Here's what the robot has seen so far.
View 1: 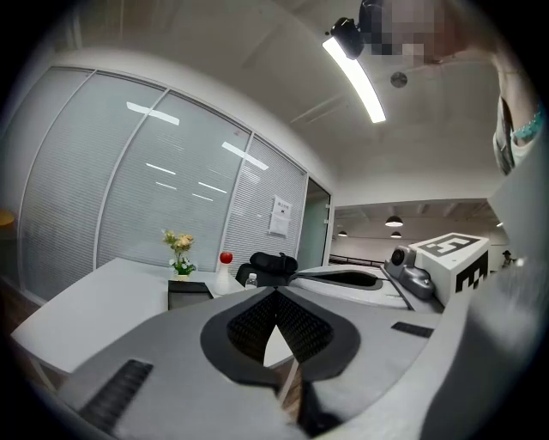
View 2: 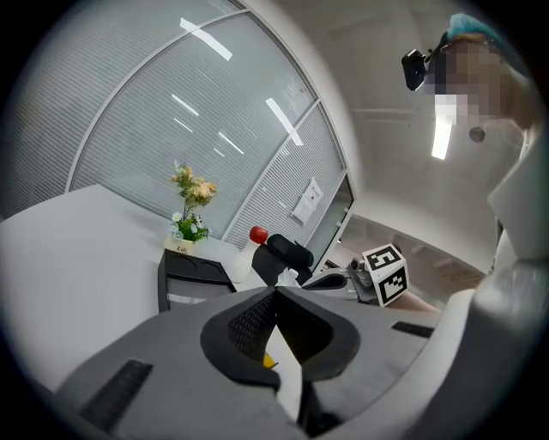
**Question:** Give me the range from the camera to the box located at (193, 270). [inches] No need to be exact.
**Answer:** 13

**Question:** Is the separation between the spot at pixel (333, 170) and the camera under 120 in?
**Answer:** Yep

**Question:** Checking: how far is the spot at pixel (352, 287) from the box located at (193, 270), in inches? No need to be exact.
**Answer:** 16

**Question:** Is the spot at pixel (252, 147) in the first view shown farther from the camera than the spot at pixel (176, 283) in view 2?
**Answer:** Yep

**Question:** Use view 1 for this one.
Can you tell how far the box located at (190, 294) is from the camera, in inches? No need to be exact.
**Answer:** 20

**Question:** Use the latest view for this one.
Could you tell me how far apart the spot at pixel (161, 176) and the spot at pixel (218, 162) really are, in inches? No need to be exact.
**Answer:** 14

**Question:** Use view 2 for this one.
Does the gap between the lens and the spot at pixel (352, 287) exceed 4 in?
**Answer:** Yep

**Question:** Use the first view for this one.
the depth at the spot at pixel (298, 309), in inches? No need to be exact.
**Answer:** 3

